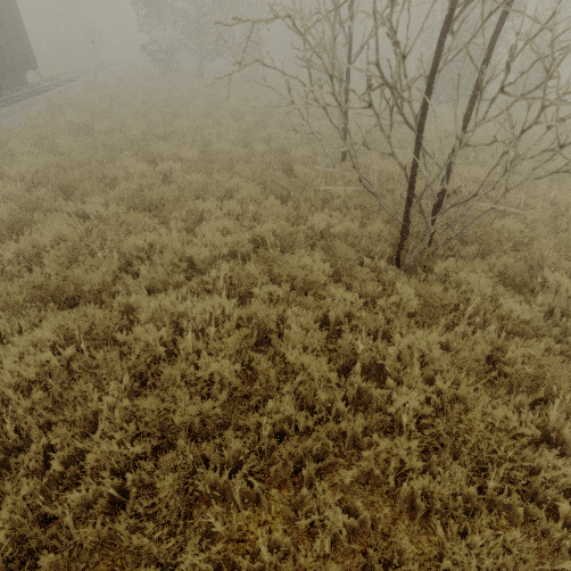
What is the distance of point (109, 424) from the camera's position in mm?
3276

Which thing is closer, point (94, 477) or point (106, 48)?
point (94, 477)

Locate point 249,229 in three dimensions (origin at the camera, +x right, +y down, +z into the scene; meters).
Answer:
(-0.71, -1.12, 7.34)

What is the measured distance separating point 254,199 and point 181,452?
19.3ft

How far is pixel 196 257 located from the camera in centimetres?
575

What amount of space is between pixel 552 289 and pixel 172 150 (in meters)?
9.63

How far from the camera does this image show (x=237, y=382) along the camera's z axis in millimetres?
3586

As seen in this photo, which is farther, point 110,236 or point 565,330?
point 110,236

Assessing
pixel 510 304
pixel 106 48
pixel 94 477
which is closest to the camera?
pixel 94 477

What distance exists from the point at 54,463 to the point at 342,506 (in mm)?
2450

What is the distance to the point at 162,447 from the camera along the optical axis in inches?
134

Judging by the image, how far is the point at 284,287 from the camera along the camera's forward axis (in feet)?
16.4

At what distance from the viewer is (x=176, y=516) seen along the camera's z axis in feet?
9.01

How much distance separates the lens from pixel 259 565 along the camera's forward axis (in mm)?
2578

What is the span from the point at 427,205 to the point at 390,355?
18.1 feet

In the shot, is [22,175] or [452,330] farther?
[22,175]

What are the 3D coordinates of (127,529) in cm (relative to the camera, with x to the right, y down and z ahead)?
(-119, 184, 271)

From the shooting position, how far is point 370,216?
7.10m

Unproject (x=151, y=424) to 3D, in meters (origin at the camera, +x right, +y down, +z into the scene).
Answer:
(-1.23, 1.28, 3.33)

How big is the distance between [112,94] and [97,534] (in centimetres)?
2388

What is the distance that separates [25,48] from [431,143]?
2005 centimetres

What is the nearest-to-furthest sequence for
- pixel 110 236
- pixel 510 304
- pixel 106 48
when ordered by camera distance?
pixel 510 304
pixel 110 236
pixel 106 48

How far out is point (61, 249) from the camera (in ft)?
19.2
